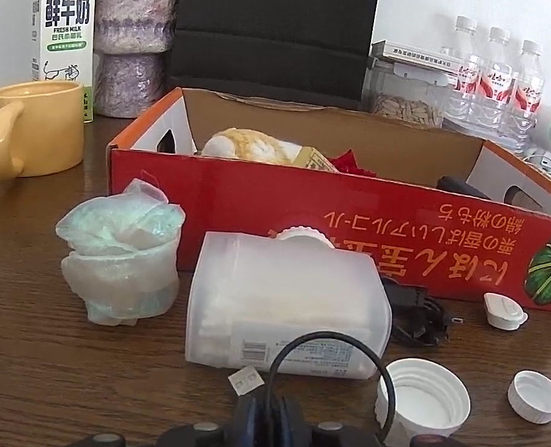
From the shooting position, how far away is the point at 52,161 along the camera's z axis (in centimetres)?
37.9

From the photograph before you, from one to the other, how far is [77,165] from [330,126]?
0.249 meters

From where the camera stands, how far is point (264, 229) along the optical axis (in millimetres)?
245

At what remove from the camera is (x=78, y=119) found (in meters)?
0.393

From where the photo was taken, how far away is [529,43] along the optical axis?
0.630 metres

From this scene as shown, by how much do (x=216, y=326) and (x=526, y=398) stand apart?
154 mm

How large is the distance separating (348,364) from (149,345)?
9.0 cm

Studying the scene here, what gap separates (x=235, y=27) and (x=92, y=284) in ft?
1.539

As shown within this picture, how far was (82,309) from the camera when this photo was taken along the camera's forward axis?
0.706ft

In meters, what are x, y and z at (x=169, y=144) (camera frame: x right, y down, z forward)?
(-0.083, -0.064, 0.353)

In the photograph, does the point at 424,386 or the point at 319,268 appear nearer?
the point at 424,386

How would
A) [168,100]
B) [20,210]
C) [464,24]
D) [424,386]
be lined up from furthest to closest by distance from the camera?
[464,24], [168,100], [20,210], [424,386]

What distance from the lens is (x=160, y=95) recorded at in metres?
0.622

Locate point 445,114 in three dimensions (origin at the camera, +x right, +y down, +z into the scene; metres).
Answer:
(0.259, -0.175, 0.658)

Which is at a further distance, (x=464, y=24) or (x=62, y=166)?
(x=464, y=24)

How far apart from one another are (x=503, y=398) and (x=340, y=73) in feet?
1.569

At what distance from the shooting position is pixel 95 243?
18.7 centimetres

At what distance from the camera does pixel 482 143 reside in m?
0.456

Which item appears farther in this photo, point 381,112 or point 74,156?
point 381,112

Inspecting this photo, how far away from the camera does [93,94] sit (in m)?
0.605

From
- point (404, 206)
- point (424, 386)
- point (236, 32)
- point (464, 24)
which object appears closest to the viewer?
point (424, 386)

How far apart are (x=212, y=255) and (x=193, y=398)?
0.200 feet

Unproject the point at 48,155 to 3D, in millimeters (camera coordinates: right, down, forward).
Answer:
(-202, -67, 373)
